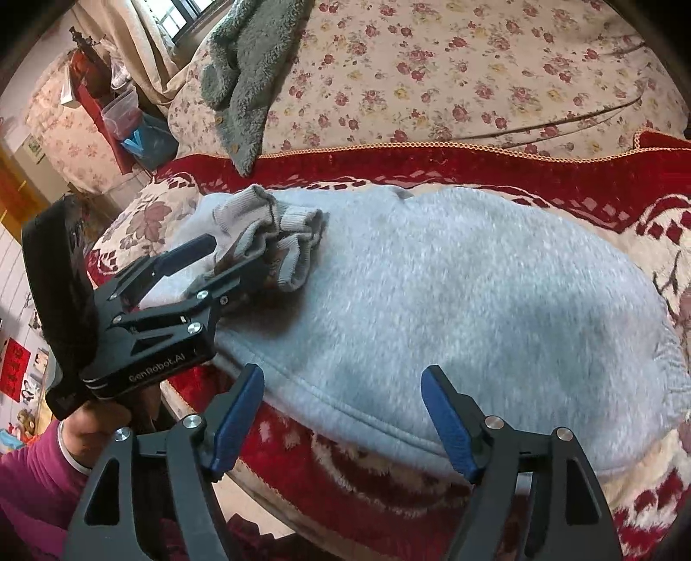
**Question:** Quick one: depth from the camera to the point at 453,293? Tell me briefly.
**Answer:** Somewhere near 0.157 meters.

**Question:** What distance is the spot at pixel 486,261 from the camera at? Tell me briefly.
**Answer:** About 0.160 meters from the camera.

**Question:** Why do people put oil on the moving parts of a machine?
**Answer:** Oil reduces friction and wear between the moving parts.

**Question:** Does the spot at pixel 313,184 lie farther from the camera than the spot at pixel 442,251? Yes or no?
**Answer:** Yes

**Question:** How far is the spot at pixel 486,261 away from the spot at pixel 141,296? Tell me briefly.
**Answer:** It comes to 0.249 meters.

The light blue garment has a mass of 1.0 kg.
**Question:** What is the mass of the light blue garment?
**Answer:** The light blue garment has a mass of 1.0 kg.

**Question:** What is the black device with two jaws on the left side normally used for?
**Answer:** Gripping and moving objects.

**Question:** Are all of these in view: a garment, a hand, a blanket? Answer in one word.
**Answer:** Yes

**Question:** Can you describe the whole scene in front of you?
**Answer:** A light blue fleece garment lies on a red and cream patterned blanket, with a flowered cloth and a grey-green fuzzy cloth behind it. On the left, a person in a purple sleeve holds a black gripper that is at the bunched, ribbed part of the garment. The jaws of another gripper reach in from the bottom.

